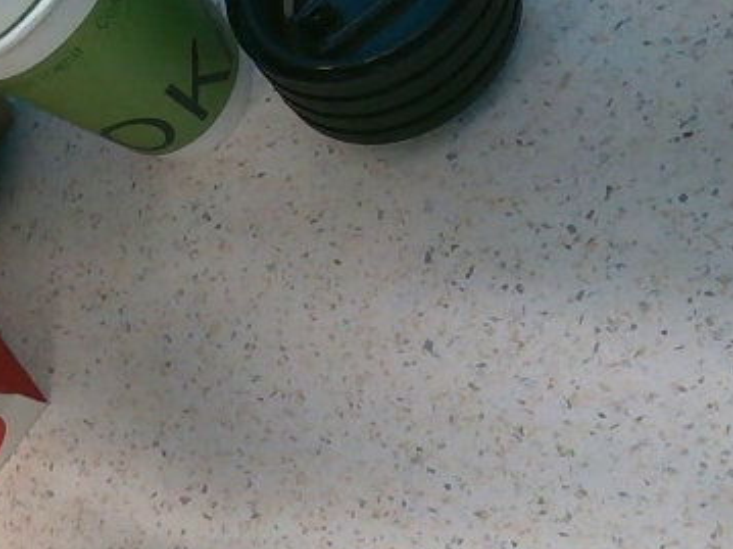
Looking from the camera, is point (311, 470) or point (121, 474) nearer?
point (311, 470)

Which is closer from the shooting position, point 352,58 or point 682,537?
point 682,537

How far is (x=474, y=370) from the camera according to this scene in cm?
26.3

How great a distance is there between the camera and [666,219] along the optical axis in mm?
254

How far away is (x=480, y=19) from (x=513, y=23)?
2.5 centimetres

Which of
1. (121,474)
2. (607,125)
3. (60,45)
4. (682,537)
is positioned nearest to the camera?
(682,537)

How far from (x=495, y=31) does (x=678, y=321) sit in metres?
0.105

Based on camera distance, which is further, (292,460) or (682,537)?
(292,460)

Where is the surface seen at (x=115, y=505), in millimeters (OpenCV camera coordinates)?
(-100, 92, 305)

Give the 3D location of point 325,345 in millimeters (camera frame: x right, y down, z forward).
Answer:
(-15, 26, 288)

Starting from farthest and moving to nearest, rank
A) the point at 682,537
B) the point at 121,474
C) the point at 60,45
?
the point at 121,474
the point at 60,45
the point at 682,537

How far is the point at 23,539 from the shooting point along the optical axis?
0.319m

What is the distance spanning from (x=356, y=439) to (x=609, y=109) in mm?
136

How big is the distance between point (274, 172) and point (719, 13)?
15.9cm

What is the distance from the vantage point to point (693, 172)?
0.255 meters

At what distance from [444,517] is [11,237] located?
0.246 m

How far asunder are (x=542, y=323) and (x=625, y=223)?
40mm

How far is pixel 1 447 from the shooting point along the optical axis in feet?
1.080

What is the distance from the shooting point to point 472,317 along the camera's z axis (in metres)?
0.269

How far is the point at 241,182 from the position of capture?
12.75 inches

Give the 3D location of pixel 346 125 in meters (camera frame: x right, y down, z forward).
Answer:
(-0.007, -0.049, 0.273)

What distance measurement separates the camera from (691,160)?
0.256 metres

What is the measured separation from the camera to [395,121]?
0.268 m
